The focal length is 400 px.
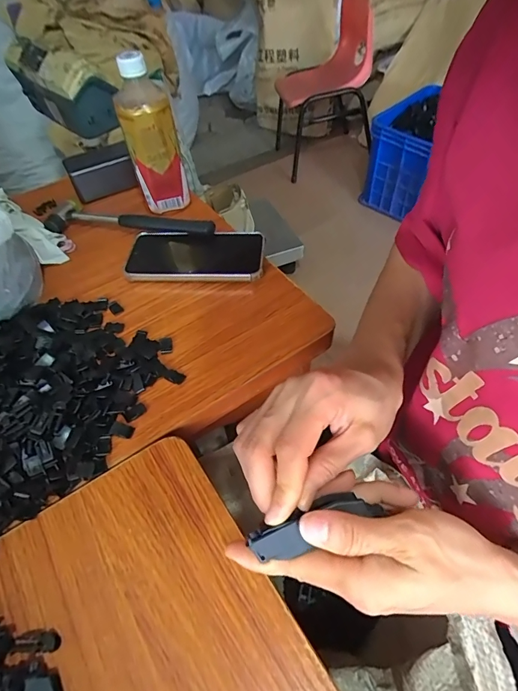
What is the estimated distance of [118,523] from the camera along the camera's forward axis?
320 mm

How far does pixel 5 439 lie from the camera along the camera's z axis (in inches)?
13.40

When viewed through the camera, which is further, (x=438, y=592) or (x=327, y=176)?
(x=327, y=176)

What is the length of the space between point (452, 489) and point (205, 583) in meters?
0.186

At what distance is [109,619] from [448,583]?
23.1 centimetres

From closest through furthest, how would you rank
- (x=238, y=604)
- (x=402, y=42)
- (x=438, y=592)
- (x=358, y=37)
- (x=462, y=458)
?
(x=438, y=592) → (x=462, y=458) → (x=238, y=604) → (x=358, y=37) → (x=402, y=42)

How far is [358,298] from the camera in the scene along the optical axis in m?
1.670

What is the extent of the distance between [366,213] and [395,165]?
1.117 ft

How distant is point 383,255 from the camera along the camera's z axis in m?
1.744

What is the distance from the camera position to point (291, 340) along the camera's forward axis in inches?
16.61

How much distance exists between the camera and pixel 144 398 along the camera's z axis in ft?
1.278

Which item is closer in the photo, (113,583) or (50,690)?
(50,690)

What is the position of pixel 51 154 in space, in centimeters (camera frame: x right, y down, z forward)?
(-69.3, -63.9, 134.4)

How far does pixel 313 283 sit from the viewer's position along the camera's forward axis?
1600 millimetres

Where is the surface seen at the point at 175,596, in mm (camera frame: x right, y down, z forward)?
(-60, 181, 288)

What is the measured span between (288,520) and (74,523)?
199 mm

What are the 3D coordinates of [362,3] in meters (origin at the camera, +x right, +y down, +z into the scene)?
(0.358, -1.187, 1.393)

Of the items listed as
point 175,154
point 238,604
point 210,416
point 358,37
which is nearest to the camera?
point 238,604

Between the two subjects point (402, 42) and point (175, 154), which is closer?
point (175, 154)

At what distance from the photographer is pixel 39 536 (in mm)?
315

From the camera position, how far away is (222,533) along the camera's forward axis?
1.023ft

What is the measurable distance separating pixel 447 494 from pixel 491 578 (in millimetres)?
77

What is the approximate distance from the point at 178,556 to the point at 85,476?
10.6 centimetres
